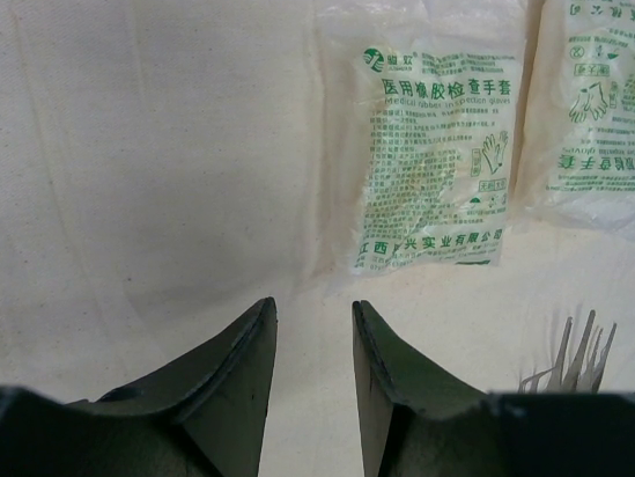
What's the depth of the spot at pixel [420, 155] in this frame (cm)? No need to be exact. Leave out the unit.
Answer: 17
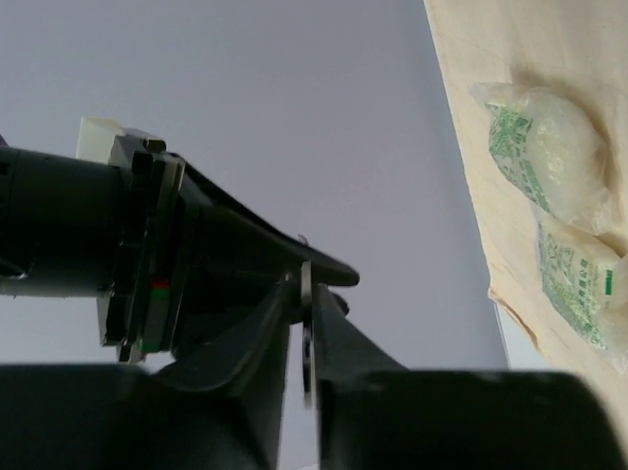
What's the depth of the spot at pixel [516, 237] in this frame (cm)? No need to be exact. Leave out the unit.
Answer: 41
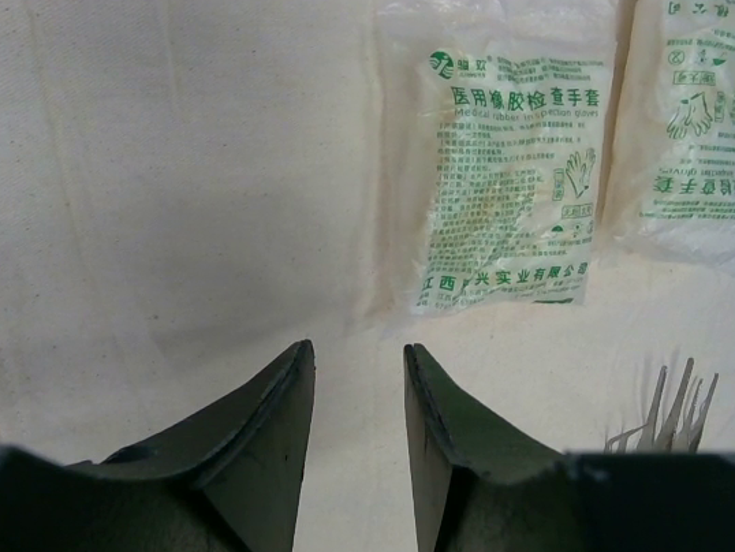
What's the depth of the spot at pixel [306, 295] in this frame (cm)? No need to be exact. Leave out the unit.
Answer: 18
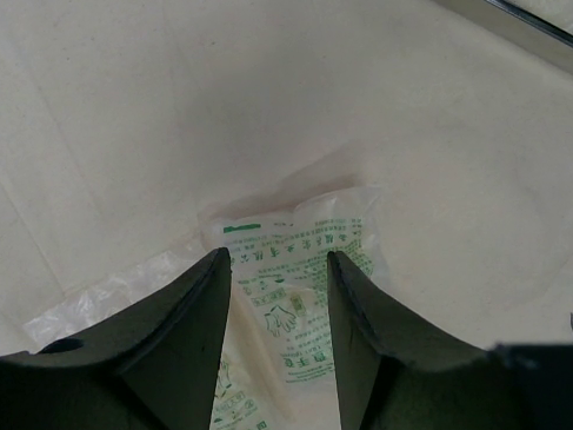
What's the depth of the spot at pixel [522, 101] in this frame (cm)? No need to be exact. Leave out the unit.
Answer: 25
